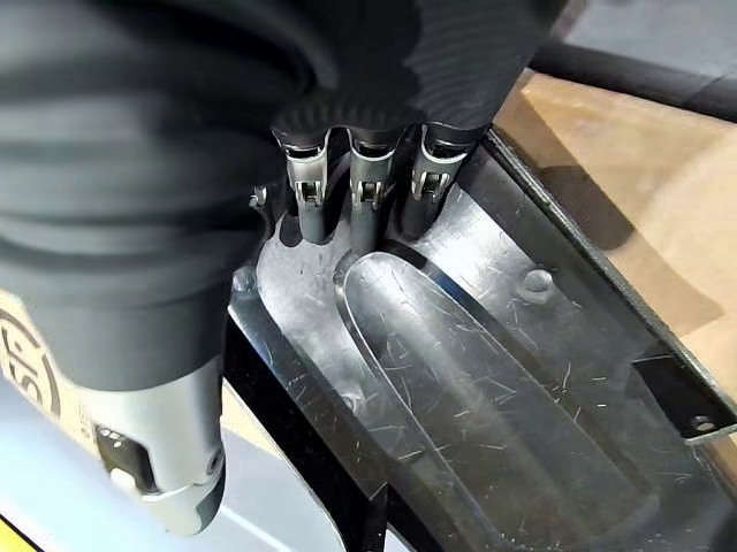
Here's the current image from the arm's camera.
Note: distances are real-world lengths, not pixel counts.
Going straight from the spot at pixel column 494, row 219 to the spot at pixel column 492, row 73 covers 77 mm.
Going straight from the spot at pixel column 716, row 221 to the spot at pixel column 485, row 156 covers 77 mm.
Going straight from the spot at pixel column 557, row 519 to the spot at pixel column 515, row 397 covers 60 mm.
Comparing the spot at pixel column 494, row 219 with the spot at pixel column 492, row 73, the object at greater depth is the spot at pixel column 494, row 219.
The spot at pixel column 716, row 221 sits 119 mm from the camera.
The camera is separated from the spot at pixel column 557, row 519 by 158 mm.
The distance between the camera and the spot at pixel column 501, row 469 comes out to 158 mm.
